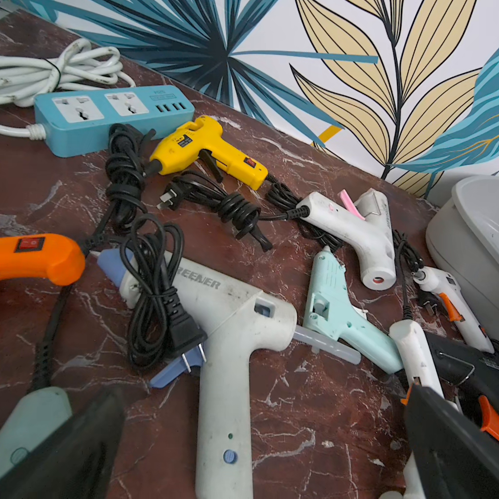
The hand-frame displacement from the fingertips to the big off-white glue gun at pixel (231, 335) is 1in left, 3in down and 4in forward.
